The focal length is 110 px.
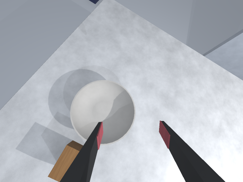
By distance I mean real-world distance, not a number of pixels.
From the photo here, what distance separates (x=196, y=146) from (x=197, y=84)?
206 millimetres

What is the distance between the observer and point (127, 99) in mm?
302

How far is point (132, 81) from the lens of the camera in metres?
0.350

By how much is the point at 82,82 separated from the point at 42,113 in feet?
0.406

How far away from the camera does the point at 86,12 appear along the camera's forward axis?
4.553 feet

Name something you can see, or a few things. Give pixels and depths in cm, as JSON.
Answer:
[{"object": "bowl", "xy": [103, 109], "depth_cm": 30.6}, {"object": "block", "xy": [65, 160], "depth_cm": 21.5}]

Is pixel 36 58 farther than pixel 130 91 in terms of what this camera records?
Yes

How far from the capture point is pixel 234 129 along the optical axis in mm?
377

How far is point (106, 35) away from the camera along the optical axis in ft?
1.231

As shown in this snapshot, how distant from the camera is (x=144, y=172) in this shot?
0.947 ft

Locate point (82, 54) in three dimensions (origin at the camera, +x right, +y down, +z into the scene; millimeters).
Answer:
(-119, -112, 340)

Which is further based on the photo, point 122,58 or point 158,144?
point 122,58

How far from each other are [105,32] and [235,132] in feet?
1.811

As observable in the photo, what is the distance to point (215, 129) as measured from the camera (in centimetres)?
36.3

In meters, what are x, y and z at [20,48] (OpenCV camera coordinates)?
(-1.014, -0.433, 1.122)

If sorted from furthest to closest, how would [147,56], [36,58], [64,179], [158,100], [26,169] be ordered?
[36,58] > [147,56] > [158,100] > [26,169] > [64,179]

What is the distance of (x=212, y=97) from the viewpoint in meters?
0.394

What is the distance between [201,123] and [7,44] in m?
1.674
